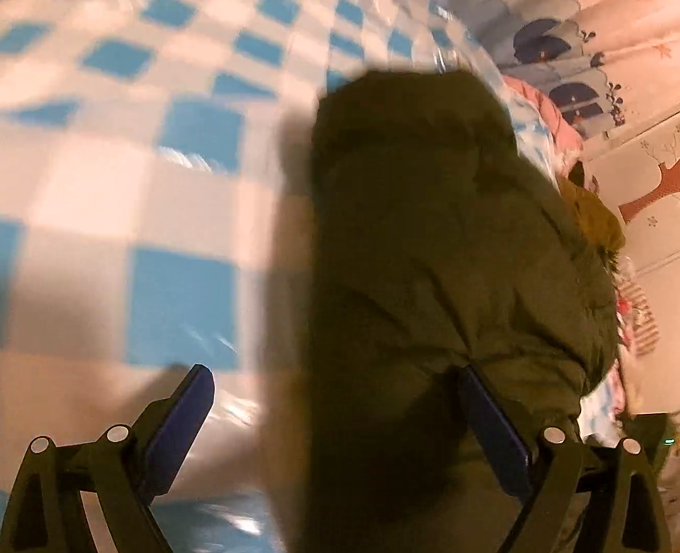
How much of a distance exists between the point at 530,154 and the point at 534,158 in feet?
0.066

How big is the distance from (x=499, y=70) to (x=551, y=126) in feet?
1.047

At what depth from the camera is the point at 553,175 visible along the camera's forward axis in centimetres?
93.6

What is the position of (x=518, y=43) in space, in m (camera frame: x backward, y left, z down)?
(-0.683, -0.571, -0.740)

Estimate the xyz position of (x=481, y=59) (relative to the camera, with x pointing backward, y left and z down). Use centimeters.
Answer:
(-63.2, -37.6, -57.1)

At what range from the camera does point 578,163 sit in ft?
3.403

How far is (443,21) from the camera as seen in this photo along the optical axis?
0.552 metres

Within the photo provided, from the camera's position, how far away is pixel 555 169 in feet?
3.147

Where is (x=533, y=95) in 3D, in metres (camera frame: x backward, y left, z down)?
(-0.924, -0.761, -0.707)

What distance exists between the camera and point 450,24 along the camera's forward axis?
0.563 meters

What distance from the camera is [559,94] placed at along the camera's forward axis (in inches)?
35.05

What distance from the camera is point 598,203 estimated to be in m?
0.971

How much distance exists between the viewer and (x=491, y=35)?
0.690 m

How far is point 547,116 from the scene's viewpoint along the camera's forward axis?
0.934 meters
